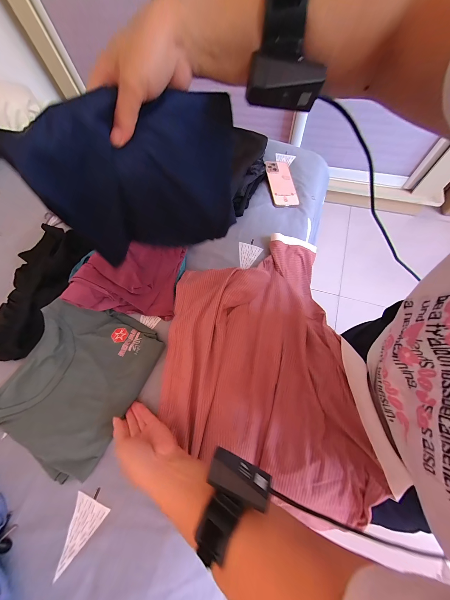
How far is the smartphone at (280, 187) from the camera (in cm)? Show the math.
Edge pixels: (276, 161), (287, 207)
True size across the view ~ 13.7 cm
Size in pixels = sqrt((287 - 276)**2 + (207 - 161)**2) = 47 px
Focal length ~ 210 px
Depth = focal length * true size / size in pixels = 210 * 13.7 / 47 = 61.2 cm
